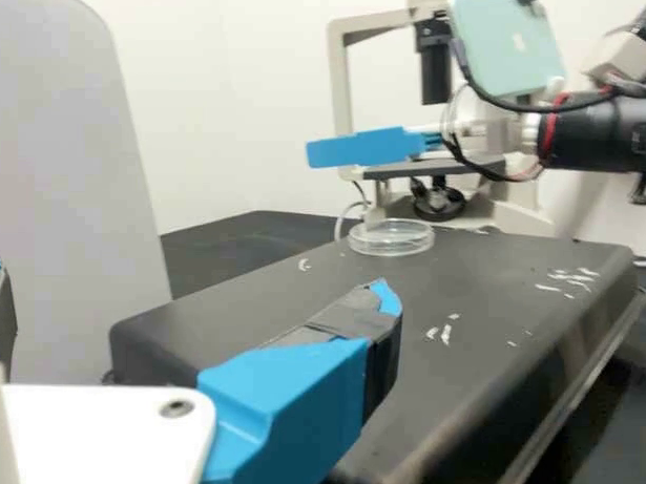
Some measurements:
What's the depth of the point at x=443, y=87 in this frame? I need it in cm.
59.2 centimeters
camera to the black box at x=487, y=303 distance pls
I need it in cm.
30.1 centimeters
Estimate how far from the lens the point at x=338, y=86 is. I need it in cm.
62.0 centimeters
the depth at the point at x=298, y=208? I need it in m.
1.125 meters
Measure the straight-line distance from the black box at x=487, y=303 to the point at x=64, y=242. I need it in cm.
29.3 centimeters
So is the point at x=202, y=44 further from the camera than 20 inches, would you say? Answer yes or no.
yes
